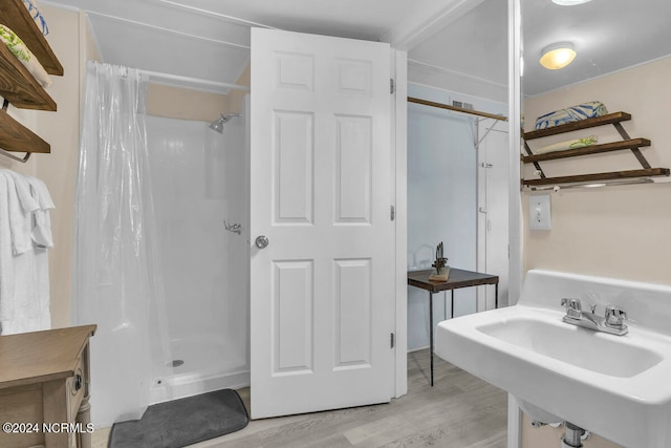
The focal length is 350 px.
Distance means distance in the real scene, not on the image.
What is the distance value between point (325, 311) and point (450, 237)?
1.55 m

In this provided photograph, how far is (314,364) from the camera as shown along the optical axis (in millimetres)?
1948

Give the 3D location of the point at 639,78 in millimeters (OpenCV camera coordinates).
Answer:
(923, -443, 1052)

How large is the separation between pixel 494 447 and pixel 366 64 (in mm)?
2120

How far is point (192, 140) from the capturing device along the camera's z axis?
9.46 ft

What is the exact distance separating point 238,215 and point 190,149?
687 mm

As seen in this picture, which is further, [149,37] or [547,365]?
[149,37]

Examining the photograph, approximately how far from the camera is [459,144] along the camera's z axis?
3.04 metres

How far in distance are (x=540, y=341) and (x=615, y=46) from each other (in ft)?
3.22

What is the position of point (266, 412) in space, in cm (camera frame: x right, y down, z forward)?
(-37, 103, 189)

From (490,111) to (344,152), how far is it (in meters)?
1.96

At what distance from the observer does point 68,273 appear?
5.75 feet

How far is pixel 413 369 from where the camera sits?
8.36ft

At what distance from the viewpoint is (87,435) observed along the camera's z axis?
115 cm

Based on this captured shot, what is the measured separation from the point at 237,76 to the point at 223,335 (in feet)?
7.01

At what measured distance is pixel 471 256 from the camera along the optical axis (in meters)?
3.13

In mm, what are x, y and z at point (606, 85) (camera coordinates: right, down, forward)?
(884, -451, 1127)

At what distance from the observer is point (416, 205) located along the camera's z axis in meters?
2.86

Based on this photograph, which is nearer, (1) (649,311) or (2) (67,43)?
(1) (649,311)

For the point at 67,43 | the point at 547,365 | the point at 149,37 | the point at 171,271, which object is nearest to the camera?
the point at 547,365

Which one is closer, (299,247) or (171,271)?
(299,247)

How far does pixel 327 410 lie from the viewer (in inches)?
77.6

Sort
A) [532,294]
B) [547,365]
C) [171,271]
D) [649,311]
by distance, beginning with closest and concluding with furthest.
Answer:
[547,365]
[649,311]
[532,294]
[171,271]
